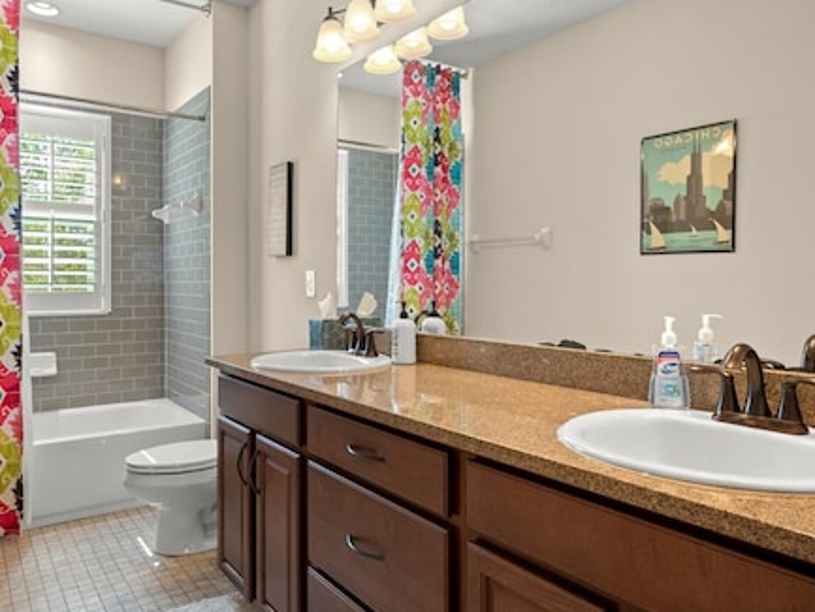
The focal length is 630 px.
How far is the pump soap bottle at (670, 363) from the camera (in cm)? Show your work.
Edges: (668, 316), (668, 409)
Real span ≈ 19.5 cm
Span in pixels = 409 - 316 = 93 px
Distance from the camera = focal length · real span / span in pixels = 630 · 19.5 / 93 = 132.1 cm
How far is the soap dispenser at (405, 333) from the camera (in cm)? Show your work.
Edges: (404, 302), (404, 364)
Real span ≈ 21.3 cm
Span in pixels = 364 - 302 = 62 px
Distance from the camera = focal length · real span / span in pixels = 630 · 21.3 / 62 = 216.4 cm
